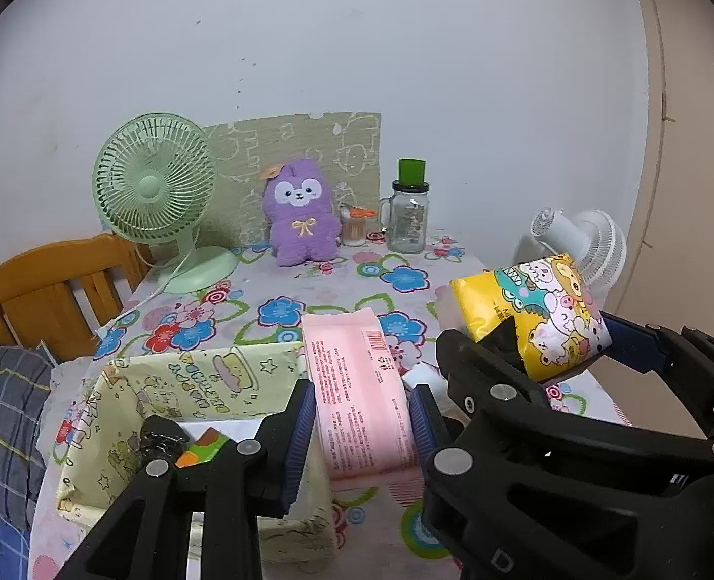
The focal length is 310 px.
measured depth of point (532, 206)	79.1 centimetres
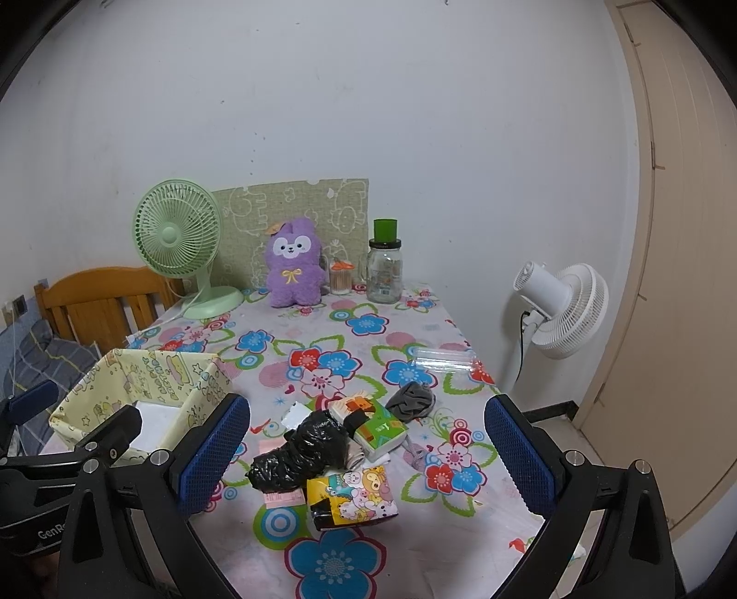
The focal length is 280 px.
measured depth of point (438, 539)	18.6 centimetres
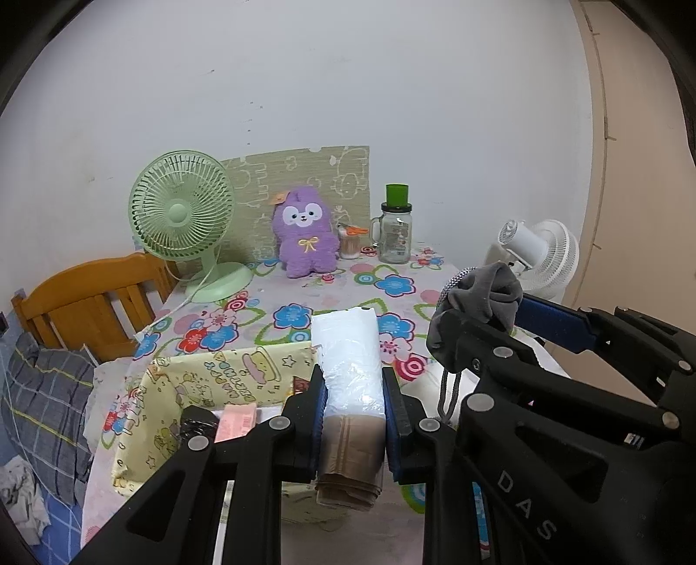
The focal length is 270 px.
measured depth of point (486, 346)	9.2 centimetres
